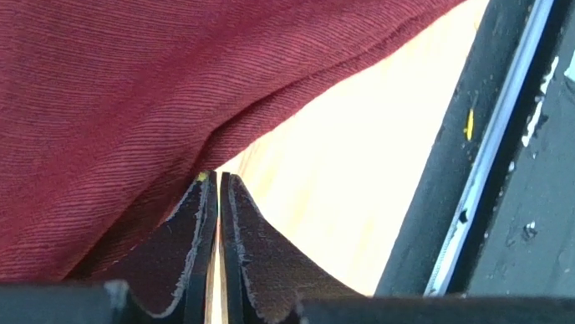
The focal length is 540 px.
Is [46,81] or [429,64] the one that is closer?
[46,81]

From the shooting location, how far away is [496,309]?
3.5 centimetres

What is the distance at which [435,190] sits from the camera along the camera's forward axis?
0.227 metres

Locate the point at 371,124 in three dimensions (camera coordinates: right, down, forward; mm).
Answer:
(30, -14, 203)

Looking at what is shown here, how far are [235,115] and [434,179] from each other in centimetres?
10.5

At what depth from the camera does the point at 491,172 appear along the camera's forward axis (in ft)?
0.783

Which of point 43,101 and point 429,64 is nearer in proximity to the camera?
point 43,101

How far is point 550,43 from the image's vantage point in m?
0.240

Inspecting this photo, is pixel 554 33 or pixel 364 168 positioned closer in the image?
pixel 364 168

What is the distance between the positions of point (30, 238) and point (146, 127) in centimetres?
4.0

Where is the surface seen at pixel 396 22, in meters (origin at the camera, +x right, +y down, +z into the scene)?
(0.032, -0.042, 0.165)

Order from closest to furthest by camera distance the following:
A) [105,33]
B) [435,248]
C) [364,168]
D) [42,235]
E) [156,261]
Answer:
1. [156,261]
2. [42,235]
3. [105,33]
4. [364,168]
5. [435,248]

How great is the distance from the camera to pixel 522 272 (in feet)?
0.786

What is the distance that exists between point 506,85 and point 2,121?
19.7cm

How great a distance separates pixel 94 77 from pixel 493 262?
0.173 m

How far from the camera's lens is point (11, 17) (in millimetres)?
138

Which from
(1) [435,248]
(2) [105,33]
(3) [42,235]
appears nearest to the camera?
(3) [42,235]

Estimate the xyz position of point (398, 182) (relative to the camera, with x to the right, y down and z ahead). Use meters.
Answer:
(0.040, 0.007, 0.210)

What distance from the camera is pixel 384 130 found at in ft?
0.674

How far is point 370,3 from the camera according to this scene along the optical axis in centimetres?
15.9

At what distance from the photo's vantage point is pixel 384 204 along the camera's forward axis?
208 mm

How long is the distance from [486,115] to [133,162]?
0.524 ft

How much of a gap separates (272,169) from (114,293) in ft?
0.502
